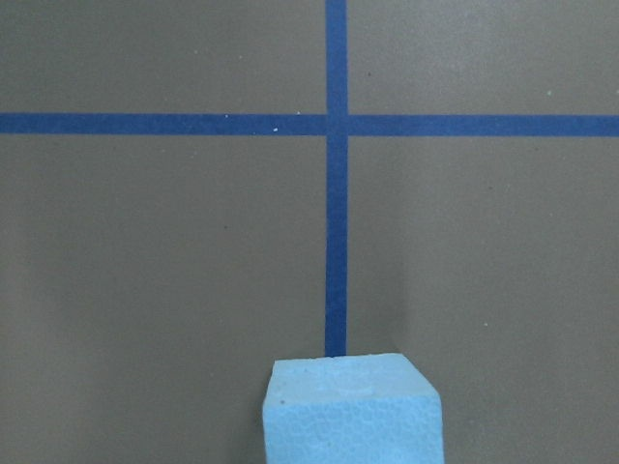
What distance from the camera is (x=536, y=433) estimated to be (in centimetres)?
20.3

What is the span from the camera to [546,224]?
8.11 inches

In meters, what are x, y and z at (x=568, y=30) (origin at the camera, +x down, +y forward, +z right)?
(-0.094, 0.208, 0.121)

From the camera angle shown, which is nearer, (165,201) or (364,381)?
(364,381)

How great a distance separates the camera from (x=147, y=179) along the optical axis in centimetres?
20.8

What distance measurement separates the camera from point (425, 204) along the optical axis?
0.207 m

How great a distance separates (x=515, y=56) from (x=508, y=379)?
0.150m

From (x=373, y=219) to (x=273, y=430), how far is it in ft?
0.339

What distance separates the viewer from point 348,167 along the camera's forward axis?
207mm

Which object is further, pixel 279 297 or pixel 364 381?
pixel 279 297

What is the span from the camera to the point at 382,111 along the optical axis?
208 millimetres

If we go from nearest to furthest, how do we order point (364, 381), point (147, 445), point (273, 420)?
point (273, 420) < point (364, 381) < point (147, 445)

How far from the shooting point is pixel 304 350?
20.5cm

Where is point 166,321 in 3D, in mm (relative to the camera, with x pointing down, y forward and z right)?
(42, 206, -66)

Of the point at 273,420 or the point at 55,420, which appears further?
the point at 55,420

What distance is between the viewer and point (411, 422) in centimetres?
14.1

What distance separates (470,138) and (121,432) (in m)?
0.211

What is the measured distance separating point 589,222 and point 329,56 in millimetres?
143

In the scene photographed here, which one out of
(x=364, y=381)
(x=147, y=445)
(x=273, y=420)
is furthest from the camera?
(x=147, y=445)

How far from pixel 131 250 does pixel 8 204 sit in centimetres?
6.2

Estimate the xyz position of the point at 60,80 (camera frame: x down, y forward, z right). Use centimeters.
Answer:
(-7.0, 20.9, -11.7)

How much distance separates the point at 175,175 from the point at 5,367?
0.119m

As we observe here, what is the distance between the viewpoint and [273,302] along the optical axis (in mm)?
206
